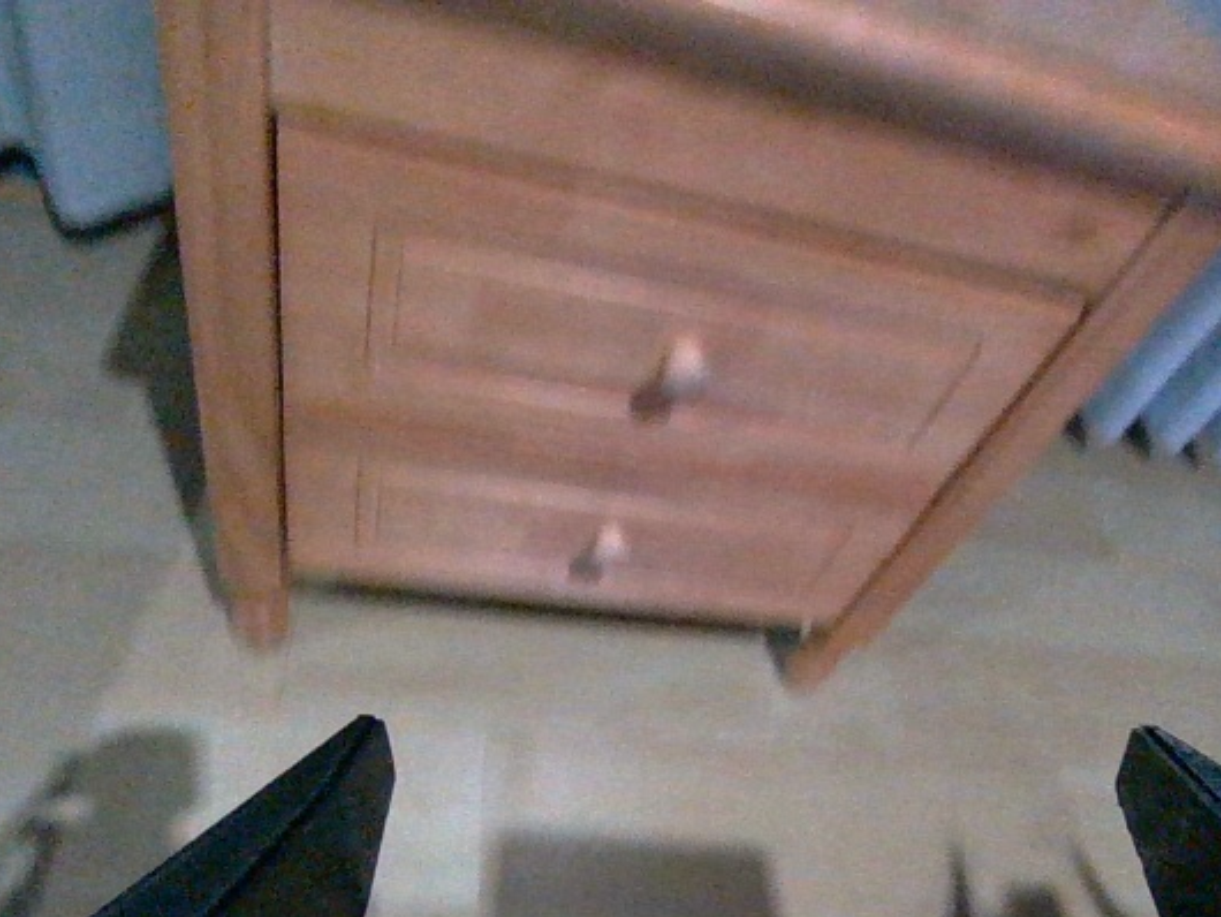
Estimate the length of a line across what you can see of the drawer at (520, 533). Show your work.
Real size ≈ 34.9 cm
Edges: (290, 504), (863, 578)
Apparent size = √((863 − 290)² + (578 − 504)²) = 578 px
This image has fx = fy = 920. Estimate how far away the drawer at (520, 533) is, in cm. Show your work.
Depth = focal length × real size ÷ apparent size = 920 × 34.9 ÷ 578 = 55.6 cm
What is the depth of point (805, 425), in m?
0.460
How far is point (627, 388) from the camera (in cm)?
43.1
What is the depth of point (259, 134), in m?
0.323
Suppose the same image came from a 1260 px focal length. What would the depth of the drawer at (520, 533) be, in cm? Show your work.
Depth = focal length × real size ÷ apparent size = 1260 × 34.9 ÷ 578 = 76.1 cm
